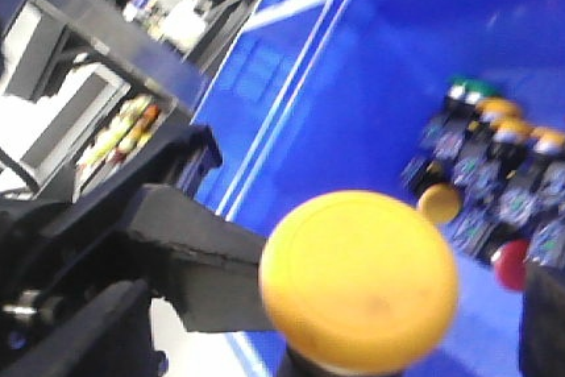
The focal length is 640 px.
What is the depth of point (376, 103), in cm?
62.0
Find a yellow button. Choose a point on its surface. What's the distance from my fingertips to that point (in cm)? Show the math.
Where the fingertips would meet: pixel (335, 321), depth ~ 11.7 cm
Yellow button: pixel (357, 272), depth ~ 11.5 cm
Ahead = object depth - fingertip depth = 11.5 - 11.7 = -0.2 cm
Right of the fingertips ~ 0.4 cm
Down from the fingertips ~ -0.9 cm
Straight-line distance = sqrt(ahead**2 + right**2 + down**2) = sqrt((-0.2)**2 + 0.4**2 + (-0.9)**2) = 1.0 cm
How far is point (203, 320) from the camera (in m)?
0.180
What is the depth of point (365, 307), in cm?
11.1
